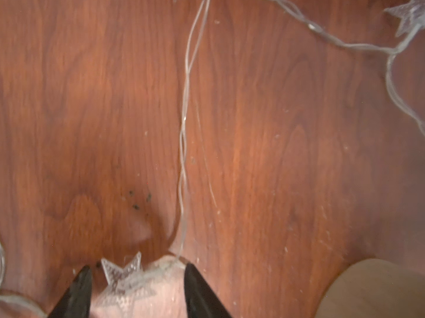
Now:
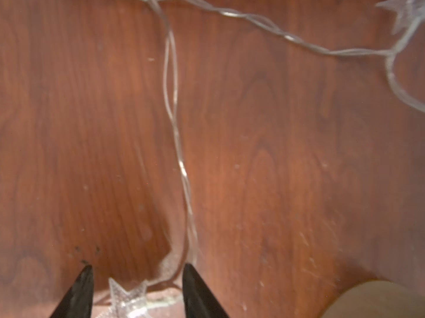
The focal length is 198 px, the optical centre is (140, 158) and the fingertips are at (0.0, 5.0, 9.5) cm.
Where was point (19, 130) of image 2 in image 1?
[91, 65]
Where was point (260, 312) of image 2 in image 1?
[282, 277]
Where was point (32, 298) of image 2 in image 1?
[82, 237]
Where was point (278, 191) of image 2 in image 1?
[308, 165]
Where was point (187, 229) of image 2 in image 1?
[231, 187]
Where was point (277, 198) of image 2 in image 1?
[306, 171]
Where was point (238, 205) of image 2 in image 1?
[274, 173]
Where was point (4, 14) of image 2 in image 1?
out of view
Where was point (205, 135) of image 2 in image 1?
[254, 102]
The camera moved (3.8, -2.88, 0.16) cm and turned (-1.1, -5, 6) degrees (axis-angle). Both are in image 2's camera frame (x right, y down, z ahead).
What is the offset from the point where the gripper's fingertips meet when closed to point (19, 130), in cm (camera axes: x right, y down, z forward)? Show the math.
In image 1: (91, 65)
Lens distortion: small
Without the rotation = (91, 65) rotated by (1.1, 5, -6) degrees = (99, 67)
Disparity in x = 99 - 19 = 80 px
Pixels from centre = 99 - 140 = -41 px
Depth = (focal length * move right - pixels from centre * move ahead) / disparity = (198 * 3.8 - (-41) * 0.16) / 80 = (752.4 - (-6.56)) / 80 = 758.96 / 80 = 9.5 cm
Right of the camera = (x - centre x) * depth / focal length = (19 - 140) * 9.5 / 198 = -5.8 cm
Down from the camera = (y - centre y) * depth / focal length = (130 - 158) * 9.5 / 198 = -1.3 cm
Offset = (right, down, depth) - fingertips = (-5.8, -1.3, 9.5) - (0.0, 5.0, 9.5) = (-5.8, -6.3, 0.0) cm
Between the fingers? no
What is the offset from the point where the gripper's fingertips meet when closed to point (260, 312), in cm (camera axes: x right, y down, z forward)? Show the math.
In image 1: (282, 277)
Lens distortion: small
Without the rotation = (282, 277) rotated by (1.1, 5, -6) degrees = (321, 263)
Disparity in x = 321 - 260 = 61 px
Pixels from centre = 321 - 140 = 181 px
Depth = (focal length * move right - pixels from centre * move ahead) / disparity = (198 * 3.8 - 181 * 0.16) / 61 = (752.4 - 28.96) / 61 = 723.44 / 61 = 11.9 cm
Right of the camera ≈ 7.2 cm
Down from the camera ≈ 8.7 cm
Offset = (right, down, depth) - fingertips = (7.2, 8.7, 11.9) - (0.0, 5.0, 9.5) = (7.2, 3.7, 2.4) cm
Between the fingers? no
